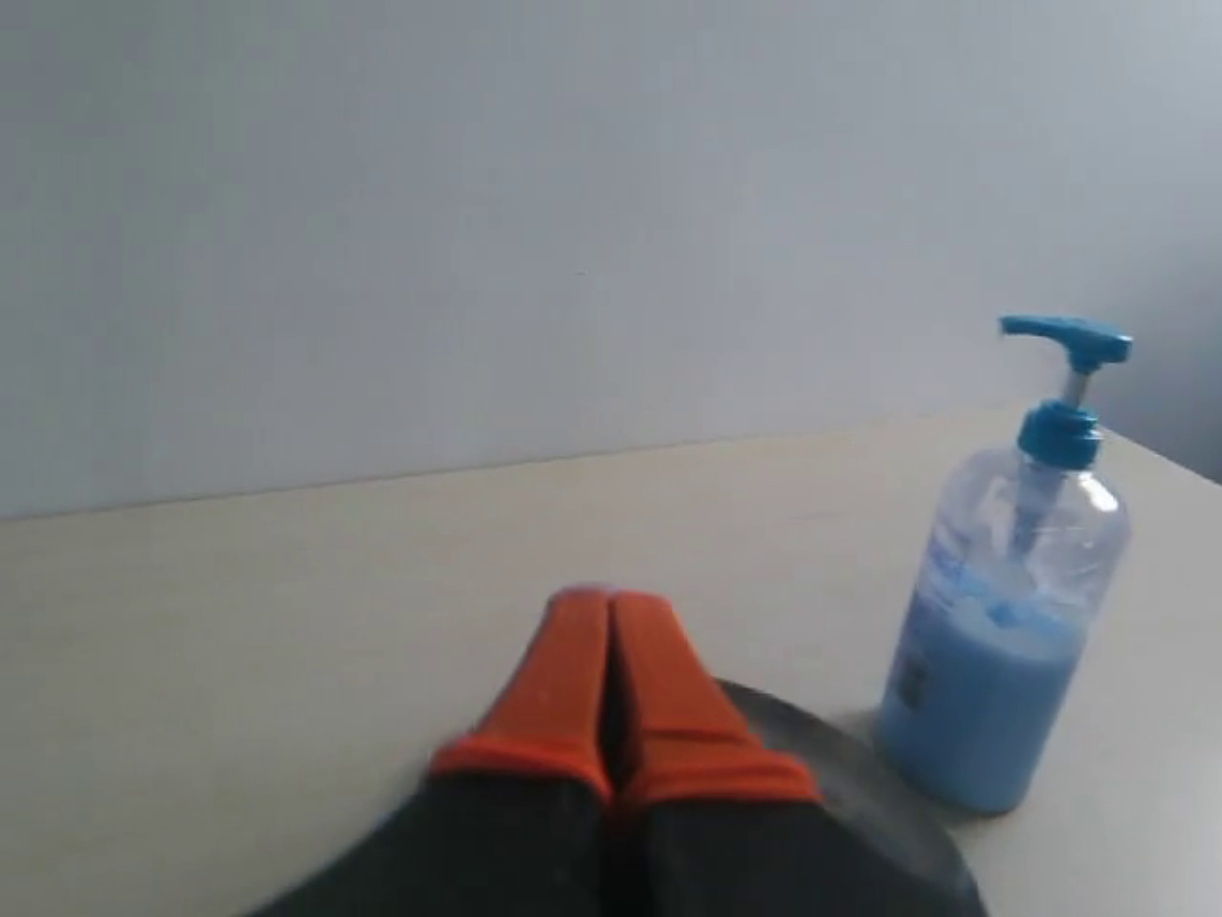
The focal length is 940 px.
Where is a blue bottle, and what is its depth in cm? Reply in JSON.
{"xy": [1028, 535], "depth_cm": 44.1}
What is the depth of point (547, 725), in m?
0.08
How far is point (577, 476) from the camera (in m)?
0.75
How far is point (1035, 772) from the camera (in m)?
0.52
